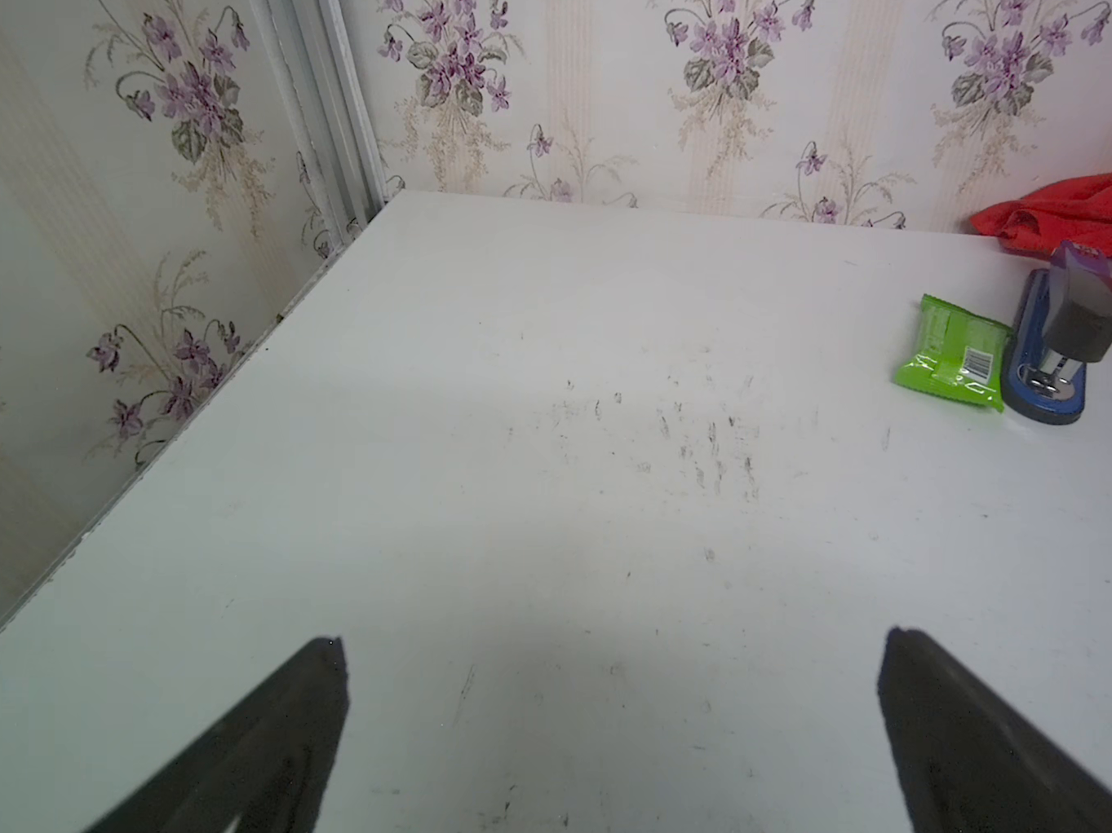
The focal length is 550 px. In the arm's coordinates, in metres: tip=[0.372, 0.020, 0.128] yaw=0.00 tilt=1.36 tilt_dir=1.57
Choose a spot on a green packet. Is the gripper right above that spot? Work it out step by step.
Green packet: at (952, 369)
Going straight down, the gripper lands: below the picture
Error right in the picture ≈ 0.191 m
Error up in the picture ≈ 0.192 m
Picture right, in the arm's axes = (cos(yaw), sin(yaw)) = (cos(0.00), sin(0.00)) = (1.000, 0.000)
Picture up, in the arm's axes = (-sin(yaw), cos(yaw)) = (0.000, 1.000)
Move = error right · picture right + error up · picture up = 0.191 · (1.000, 0.000) + 0.192 · (0.000, 1.000) = (0.191, 0.192) m
New position = tip + move = (0.372, 0.020) + (0.191, 0.192) = (0.563, 0.212) m
Distance to move = √(0.191² + 0.192²) = 0.271 m
Lined up (within 0.02 m)? 0.271 ≥ 0.02, so no
